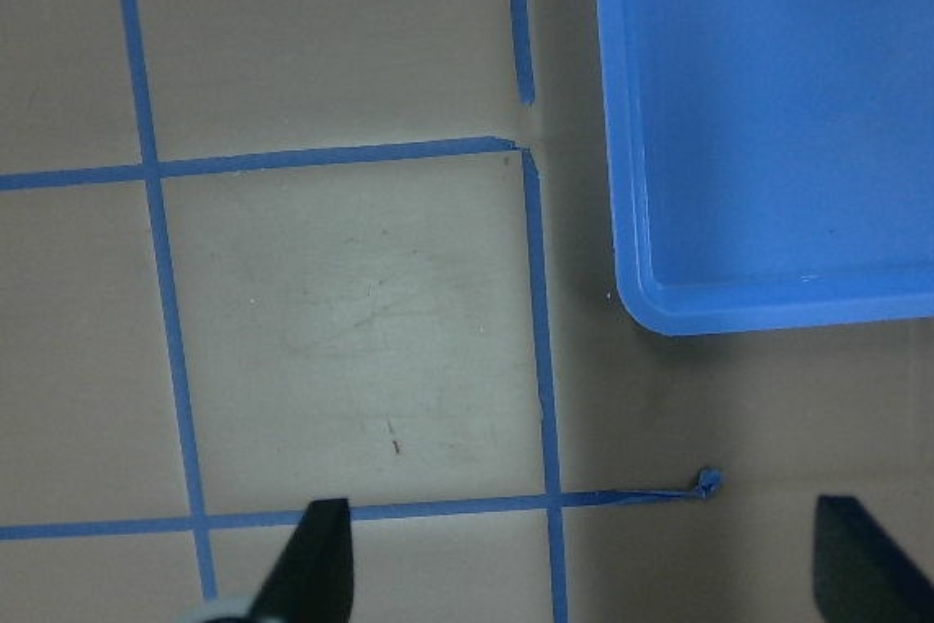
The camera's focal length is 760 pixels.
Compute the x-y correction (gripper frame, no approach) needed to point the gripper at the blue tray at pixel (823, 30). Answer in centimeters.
Go 16.9 centimeters to the right and 14.9 centimeters up.
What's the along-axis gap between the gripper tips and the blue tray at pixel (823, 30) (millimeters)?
320 millimeters forward.
